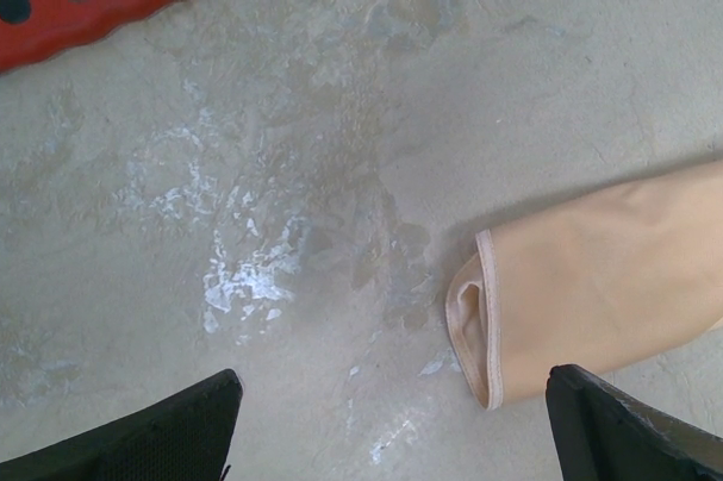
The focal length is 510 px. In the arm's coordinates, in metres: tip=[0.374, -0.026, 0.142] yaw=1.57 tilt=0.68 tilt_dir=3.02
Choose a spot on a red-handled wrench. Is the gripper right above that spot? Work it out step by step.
Red-handled wrench: at (8, 32)
Going straight down, the gripper lands at: (388, 299)
Error right in the picture ≈ -0.162 m
Error up in the picture ≈ 0.121 m
Picture right, in the arm's axes = (cos(yaw), sin(yaw)) = (cos(1.57), sin(1.57)) = (0.001, 1.000)
Picture up, in the arm's axes = (-sin(yaw), cos(yaw)) = (-1.000, 0.001)
Move = error right × picture right + error up × picture up = -0.162 × (0.001, 1.000) + 0.121 × (-1.000, 0.001) = (-0.121, -0.162) m
Target = tip + move = (0.374, -0.026) + (-0.121, -0.162) = (0.253, -0.188) m
Distance to move = √((-0.121)² + (-0.162)²) = 0.202 m
Lined up (within 0.02 m)? 0.202 ≥ 0.02, so no
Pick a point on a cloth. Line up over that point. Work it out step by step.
Cloth: at (633, 268)
Going straight down, the gripper lands at: (388, 299)
Error right in the picture ≈ 0.126 m
Error up in the picture ≈ 0.019 m
Picture right, in the arm's axes = (cos(yaw), sin(yaw)) = (cos(1.57), sin(1.57)) = (0.001, 1.000)
Picture up, in the arm's axes = (-sin(yaw), cos(yaw)) = (-1.000, 0.001)
Move = error right × picture right + error up × picture up = 0.126 × (0.001, 1.000) + 0.019 × (-1.000, 0.001) = (-0.019, 0.126) m
Target = tip + move = (0.374, -0.026) + (-0.019, 0.126) = (0.355, 0.100) m
Distance to move = √((-0.019)² + 0.126²) = 0.127 m
Lined up to begin with (within 0.02 m)? 0.127 ≥ 0.02, so no
